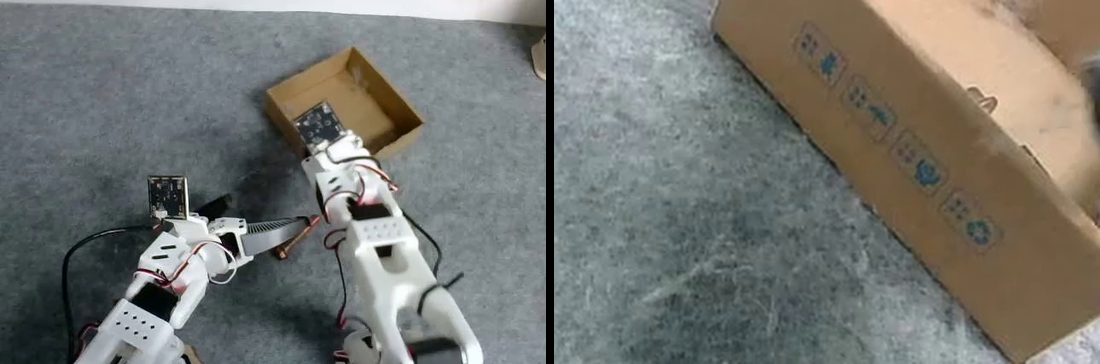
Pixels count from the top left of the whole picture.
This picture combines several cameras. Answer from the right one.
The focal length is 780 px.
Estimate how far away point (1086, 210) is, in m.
0.29
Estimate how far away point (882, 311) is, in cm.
23.0
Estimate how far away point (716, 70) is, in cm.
26.0
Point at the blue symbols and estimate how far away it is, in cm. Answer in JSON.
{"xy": [927, 173], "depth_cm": 22.8}
